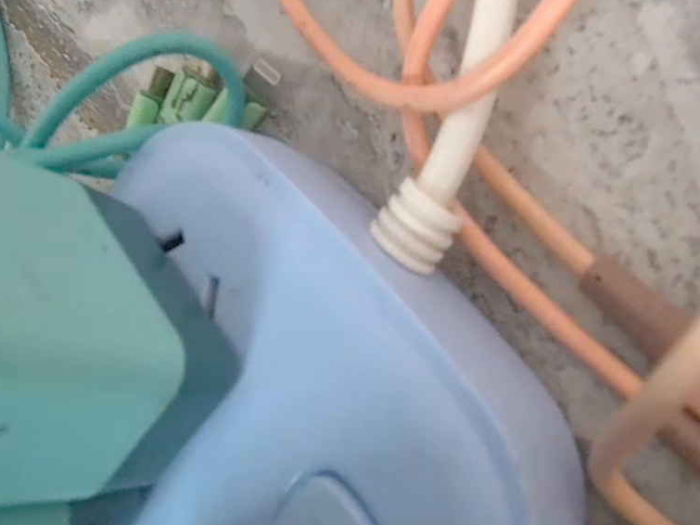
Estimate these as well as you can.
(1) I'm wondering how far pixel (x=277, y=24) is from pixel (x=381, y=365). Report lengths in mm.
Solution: 82 millimeters
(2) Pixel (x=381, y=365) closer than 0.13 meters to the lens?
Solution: yes
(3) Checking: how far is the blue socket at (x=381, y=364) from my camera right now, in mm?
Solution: 82 millimeters
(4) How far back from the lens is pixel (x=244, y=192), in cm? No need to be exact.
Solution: 10 centimeters
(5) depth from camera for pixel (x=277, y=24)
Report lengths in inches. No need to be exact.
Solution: 5 inches
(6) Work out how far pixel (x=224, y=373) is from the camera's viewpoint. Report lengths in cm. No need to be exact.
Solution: 9 centimeters
